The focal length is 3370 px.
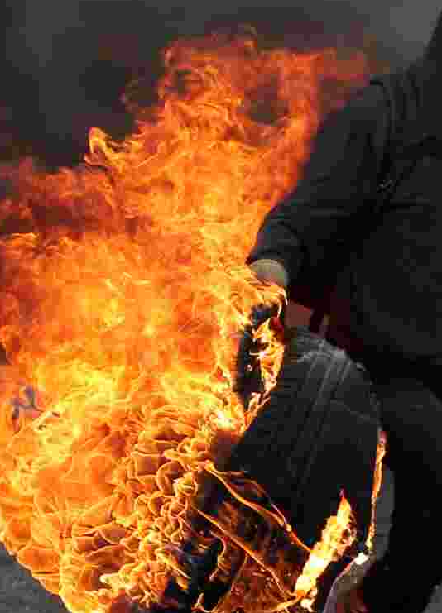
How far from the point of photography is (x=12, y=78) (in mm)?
15300

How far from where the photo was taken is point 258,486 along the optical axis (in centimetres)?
663

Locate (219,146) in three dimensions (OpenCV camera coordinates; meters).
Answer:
(0.00, -0.40, 8.44)

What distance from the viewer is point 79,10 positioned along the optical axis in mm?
15867

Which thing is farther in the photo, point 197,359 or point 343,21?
point 343,21

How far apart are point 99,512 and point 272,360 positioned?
1.54 ft

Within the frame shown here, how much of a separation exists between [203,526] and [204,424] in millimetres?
221

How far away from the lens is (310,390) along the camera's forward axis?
6.85 m

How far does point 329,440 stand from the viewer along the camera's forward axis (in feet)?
22.3

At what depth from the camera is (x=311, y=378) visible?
6.89 meters

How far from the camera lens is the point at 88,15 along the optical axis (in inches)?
625

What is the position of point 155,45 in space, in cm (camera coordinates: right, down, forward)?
(-31, -122, 1568)

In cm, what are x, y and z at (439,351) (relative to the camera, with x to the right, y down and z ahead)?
(47, 10, 732)

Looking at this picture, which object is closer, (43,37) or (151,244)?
(151,244)

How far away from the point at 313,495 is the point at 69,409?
67 centimetres

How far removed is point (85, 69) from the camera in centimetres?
1554

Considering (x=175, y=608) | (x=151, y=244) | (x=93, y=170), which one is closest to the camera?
(x=175, y=608)

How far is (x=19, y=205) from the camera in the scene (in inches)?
575

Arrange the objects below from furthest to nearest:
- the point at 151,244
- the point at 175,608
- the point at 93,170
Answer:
the point at 93,170
the point at 151,244
the point at 175,608

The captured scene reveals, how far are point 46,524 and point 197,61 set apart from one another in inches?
323

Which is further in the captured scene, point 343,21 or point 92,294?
point 343,21

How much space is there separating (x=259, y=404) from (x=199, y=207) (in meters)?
1.48

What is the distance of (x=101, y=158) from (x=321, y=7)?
6.51 meters
